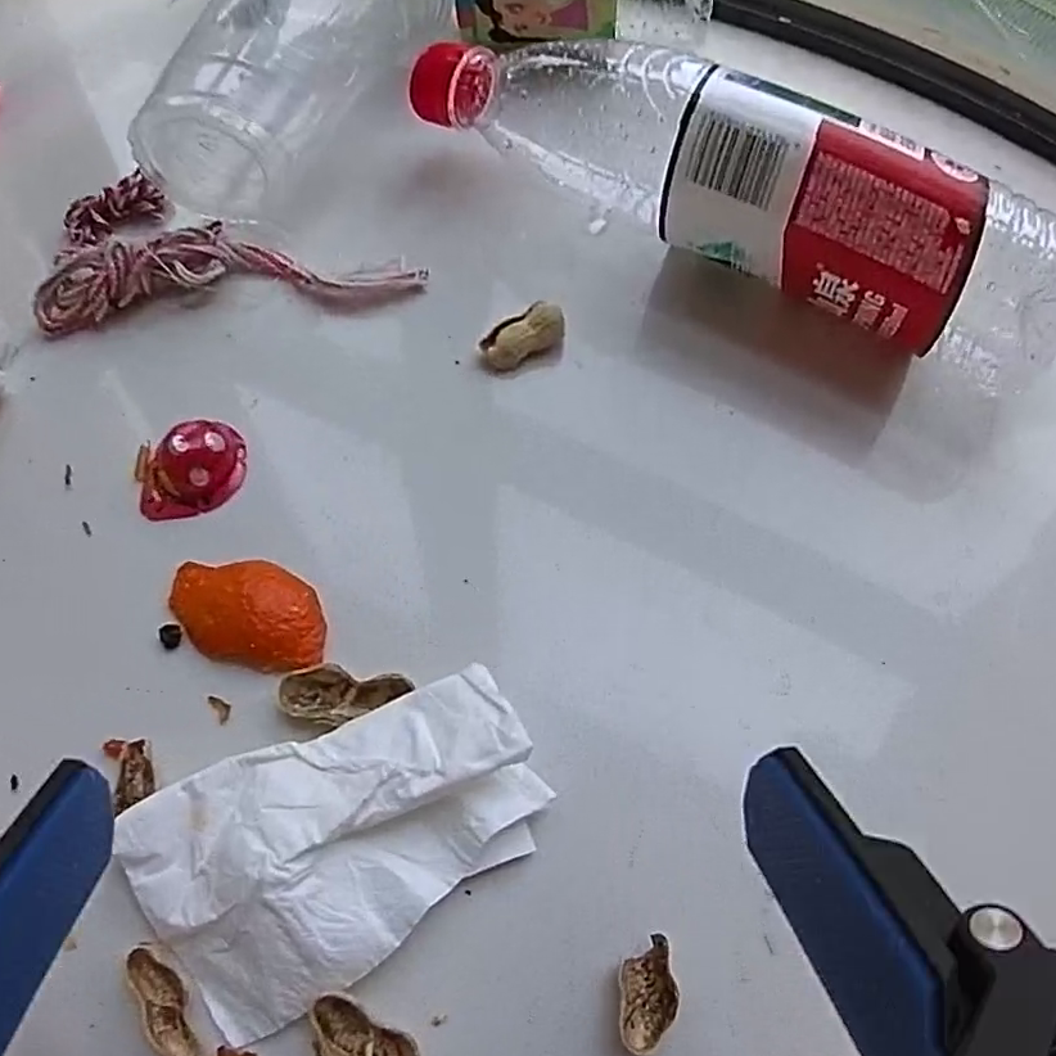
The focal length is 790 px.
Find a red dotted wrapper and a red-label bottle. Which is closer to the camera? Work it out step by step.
Red dotted wrapper: at (195, 466), depth ≈ 20.5 cm
Red-label bottle: at (794, 198), depth ≈ 18.0 cm
Compare the depths: 18.0 < 20.5
Answer: red-label bottle
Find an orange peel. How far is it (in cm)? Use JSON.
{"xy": [248, 613], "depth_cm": 18.7}
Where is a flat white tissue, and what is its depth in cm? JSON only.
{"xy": [332, 845], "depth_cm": 16.4}
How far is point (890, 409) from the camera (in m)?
0.204
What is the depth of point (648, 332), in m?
0.223
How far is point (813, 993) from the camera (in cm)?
14.0
